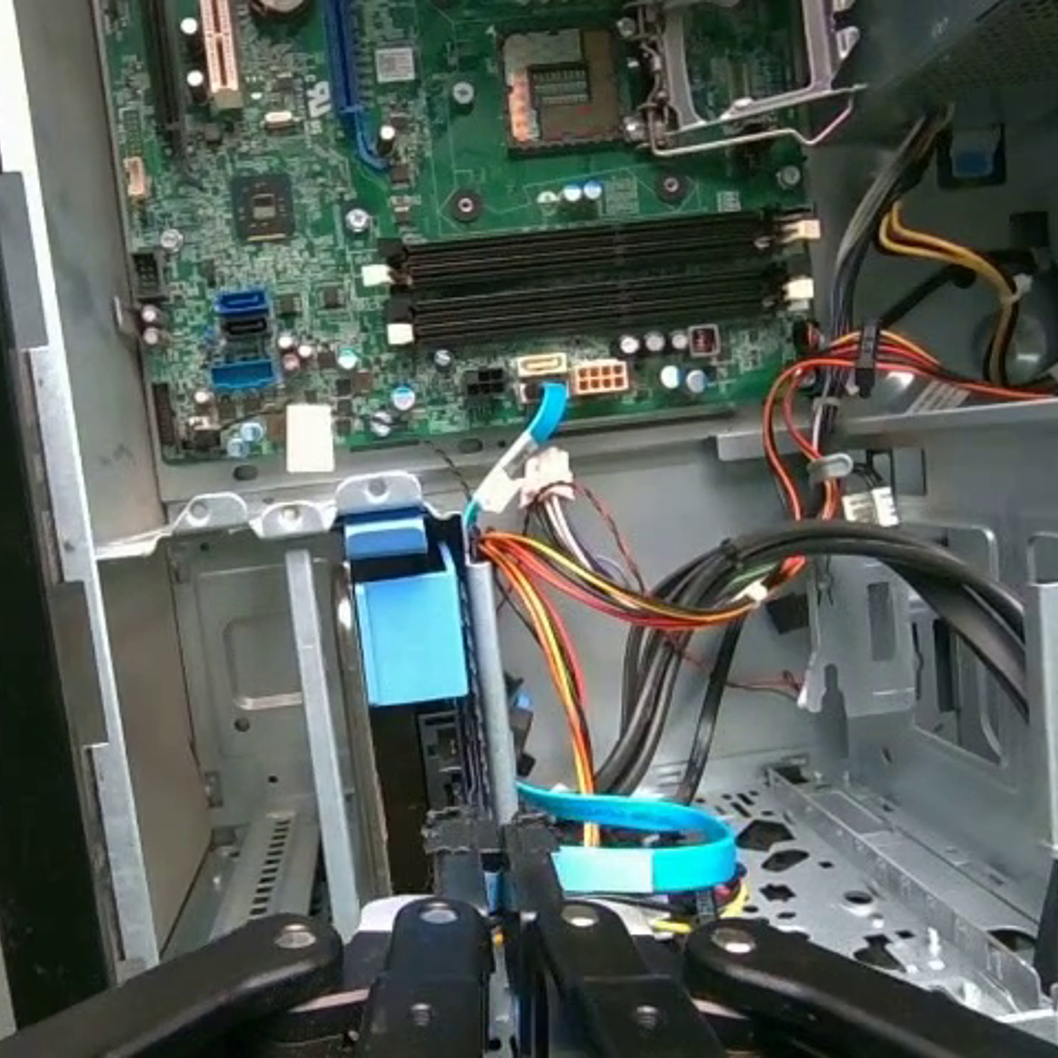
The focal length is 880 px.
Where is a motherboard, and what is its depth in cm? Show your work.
Location: (408, 214)
Opposite edges: (131, 234), (810, 234)
Apparent size = 810 − 131 = 679 px
Physical size ≈ 23.7 cm
Depth = focal length × physical size / apparent size = 880 × 23.7 / 679 = 30.7 cm
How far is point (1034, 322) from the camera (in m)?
0.33
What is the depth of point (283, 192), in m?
0.31
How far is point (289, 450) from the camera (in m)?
0.26
